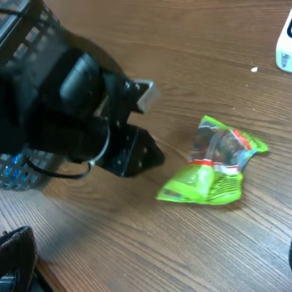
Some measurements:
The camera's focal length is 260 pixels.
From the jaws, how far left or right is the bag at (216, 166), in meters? Right: 0.086 m
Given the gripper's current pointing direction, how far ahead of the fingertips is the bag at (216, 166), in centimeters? ~29.6 cm
